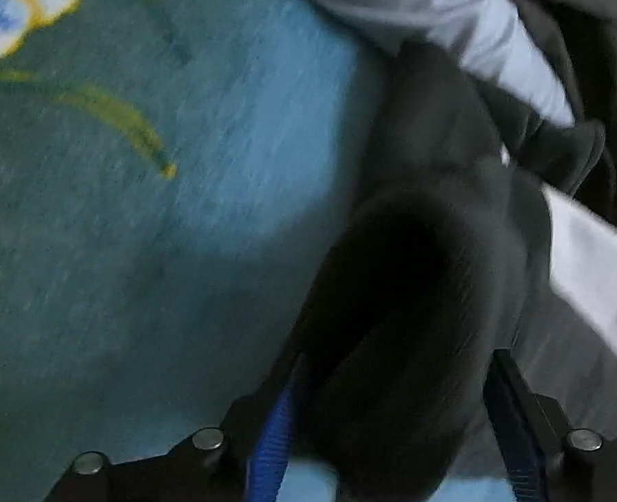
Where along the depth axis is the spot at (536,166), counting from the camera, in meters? 0.239 m from the camera.
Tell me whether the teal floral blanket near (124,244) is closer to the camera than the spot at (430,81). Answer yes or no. Yes
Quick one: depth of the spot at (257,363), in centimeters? Estimated at 17.9 cm.
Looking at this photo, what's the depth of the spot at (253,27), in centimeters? I'd say 18.5 cm.
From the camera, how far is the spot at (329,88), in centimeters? It's about 20.6 cm away.
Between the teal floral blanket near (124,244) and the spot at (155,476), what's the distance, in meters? approx 0.102 m
